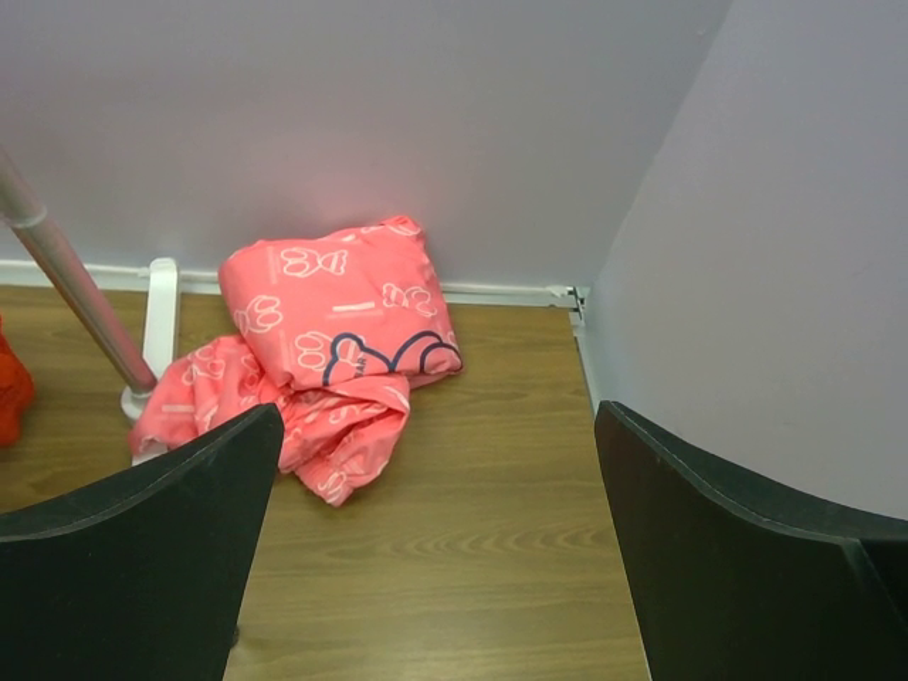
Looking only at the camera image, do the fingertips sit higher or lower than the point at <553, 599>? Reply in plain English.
The fingertips are higher in the camera image.
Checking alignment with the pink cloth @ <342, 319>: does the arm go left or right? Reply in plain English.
Going by the photo, left.
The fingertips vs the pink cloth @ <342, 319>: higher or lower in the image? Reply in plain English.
The fingertips are lower in the image.
